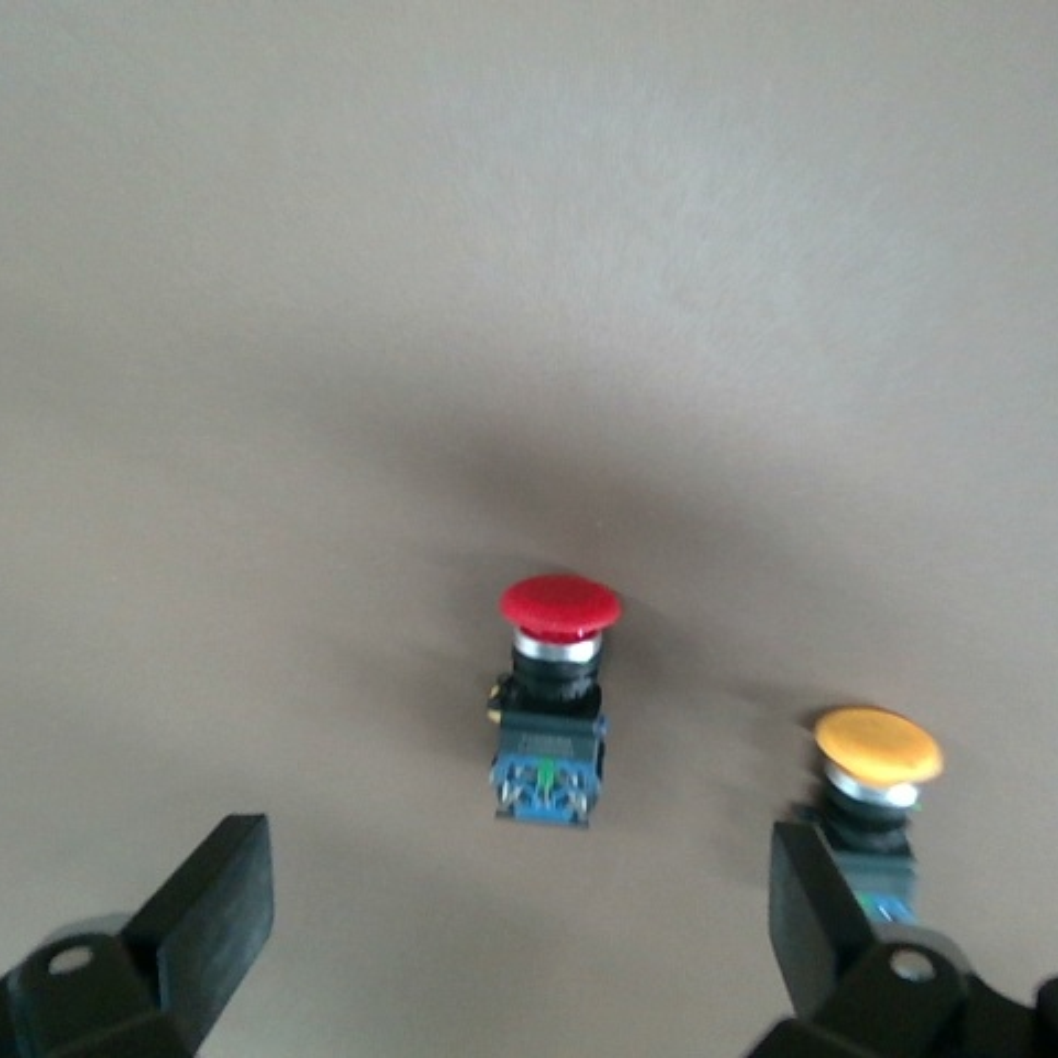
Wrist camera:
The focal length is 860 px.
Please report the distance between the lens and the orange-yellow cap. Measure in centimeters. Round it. 27 cm
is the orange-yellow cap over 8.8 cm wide no
